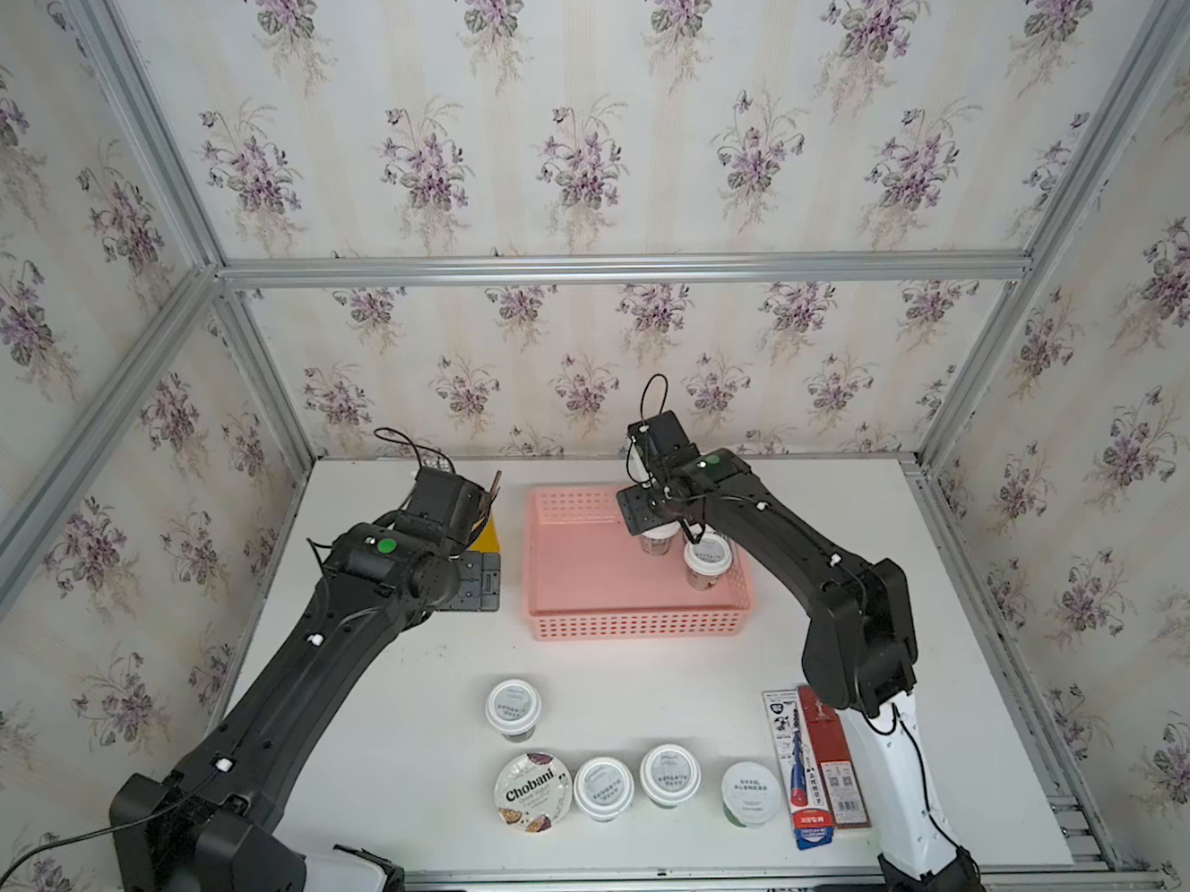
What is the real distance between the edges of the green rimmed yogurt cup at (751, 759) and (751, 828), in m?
0.077
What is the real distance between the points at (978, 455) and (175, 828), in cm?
122.1
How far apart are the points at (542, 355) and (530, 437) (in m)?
0.177
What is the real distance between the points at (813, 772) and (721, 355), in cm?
67.0
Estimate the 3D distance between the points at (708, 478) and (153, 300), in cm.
75.0
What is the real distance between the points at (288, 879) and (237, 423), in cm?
82.1
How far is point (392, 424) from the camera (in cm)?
120.2
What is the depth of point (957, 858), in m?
0.654
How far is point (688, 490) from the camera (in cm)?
72.7
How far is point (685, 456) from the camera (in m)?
0.789
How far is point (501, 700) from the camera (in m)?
0.849
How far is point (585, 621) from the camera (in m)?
0.940
